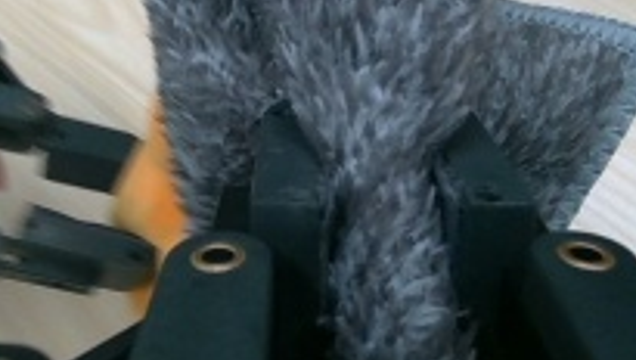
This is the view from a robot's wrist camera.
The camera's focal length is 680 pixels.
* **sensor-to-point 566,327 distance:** 2.5 in
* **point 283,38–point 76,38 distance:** 10.5 in
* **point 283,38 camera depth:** 3.5 in
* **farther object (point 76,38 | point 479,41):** point 76,38
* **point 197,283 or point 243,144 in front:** point 197,283
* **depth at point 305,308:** 3.3 in
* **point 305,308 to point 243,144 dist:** 1.1 in
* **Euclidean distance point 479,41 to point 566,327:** 1.5 in
